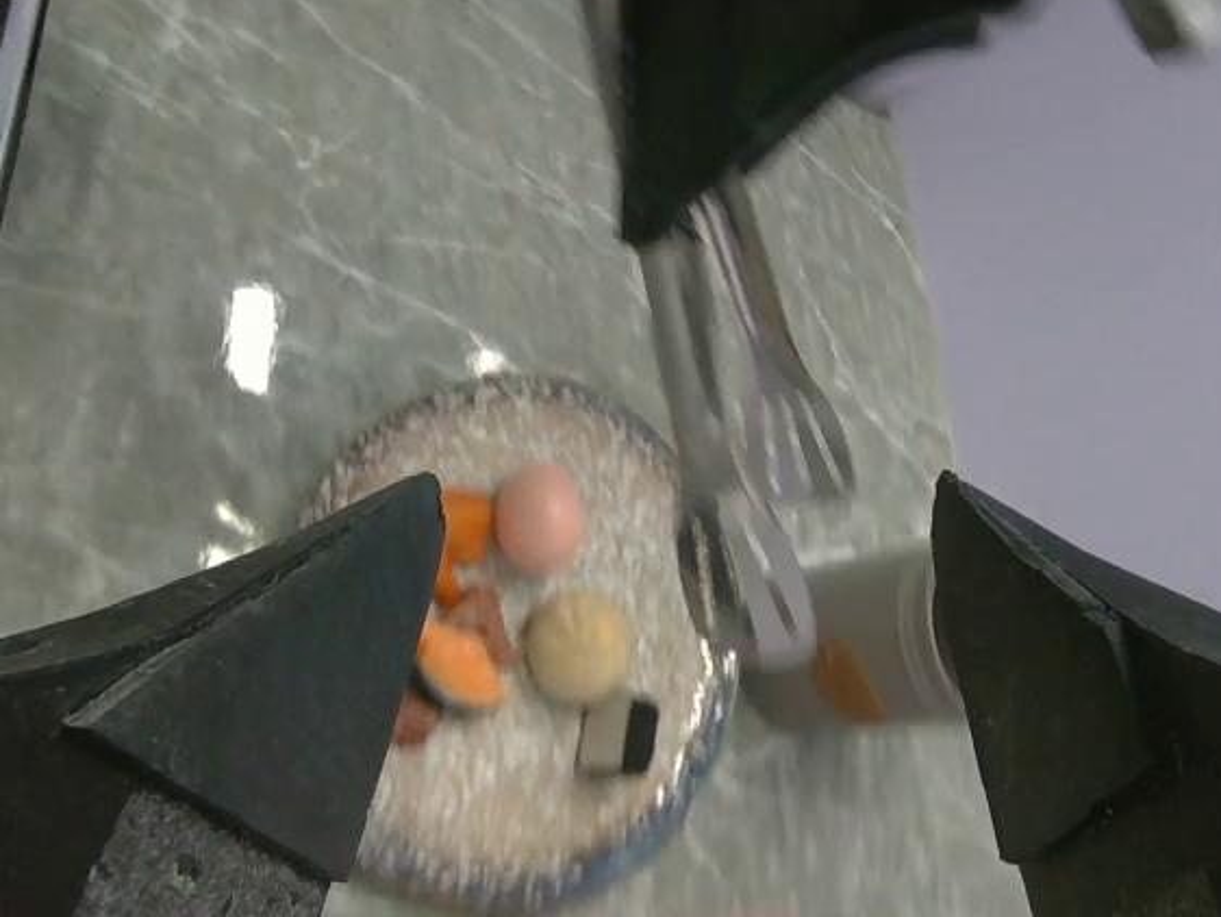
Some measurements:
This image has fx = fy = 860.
> Not the length, the width: how wide is the beige ball seen at (x=576, y=635) in cm? Number only.
5.6
> Any idea how far the speckled plate seen at (x=485, y=820) is from the beige ball seen at (x=576, y=635) in cm? Number only.
9.6
